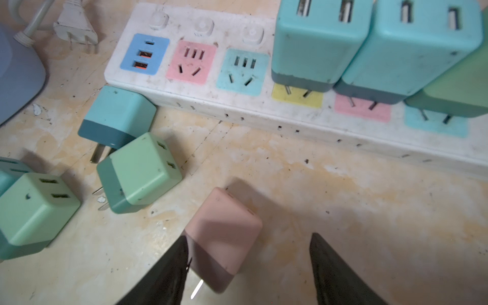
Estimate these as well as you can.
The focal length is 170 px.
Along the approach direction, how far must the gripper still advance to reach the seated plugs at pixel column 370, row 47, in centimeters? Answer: 3.2cm
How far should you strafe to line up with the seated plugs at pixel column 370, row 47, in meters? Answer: right 0.059m
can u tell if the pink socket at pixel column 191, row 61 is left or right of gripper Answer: left
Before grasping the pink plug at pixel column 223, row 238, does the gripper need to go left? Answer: yes
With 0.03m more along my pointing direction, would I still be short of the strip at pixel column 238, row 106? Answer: yes
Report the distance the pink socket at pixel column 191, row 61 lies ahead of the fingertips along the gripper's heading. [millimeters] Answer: 87mm
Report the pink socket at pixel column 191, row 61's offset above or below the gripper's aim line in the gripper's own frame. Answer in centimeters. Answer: up 8.6cm
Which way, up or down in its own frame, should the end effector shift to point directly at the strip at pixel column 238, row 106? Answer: up
